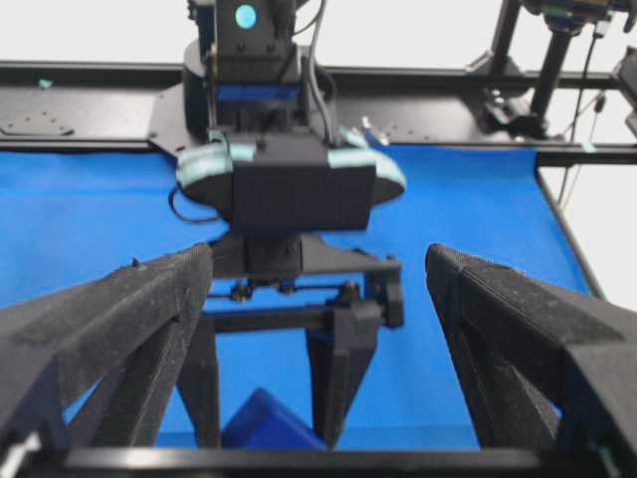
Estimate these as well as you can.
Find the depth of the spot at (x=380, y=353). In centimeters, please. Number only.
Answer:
49.8
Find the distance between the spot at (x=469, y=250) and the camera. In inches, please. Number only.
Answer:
23.2
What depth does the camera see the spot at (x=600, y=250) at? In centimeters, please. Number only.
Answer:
59.8
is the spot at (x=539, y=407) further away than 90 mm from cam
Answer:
yes
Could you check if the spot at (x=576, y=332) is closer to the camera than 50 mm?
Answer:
no
